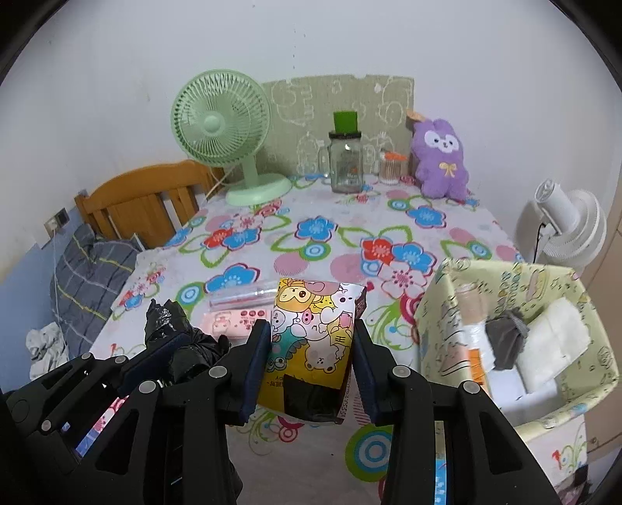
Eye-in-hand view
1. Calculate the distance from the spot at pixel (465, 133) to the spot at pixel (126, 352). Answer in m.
0.87 m
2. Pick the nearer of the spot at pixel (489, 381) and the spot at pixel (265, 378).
The spot at pixel (265, 378)
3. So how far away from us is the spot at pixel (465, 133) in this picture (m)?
0.47 m
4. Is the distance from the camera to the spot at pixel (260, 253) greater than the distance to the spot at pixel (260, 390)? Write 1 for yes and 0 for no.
1
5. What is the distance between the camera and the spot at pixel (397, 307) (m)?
0.27 m
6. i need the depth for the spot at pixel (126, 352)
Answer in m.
0.25 m
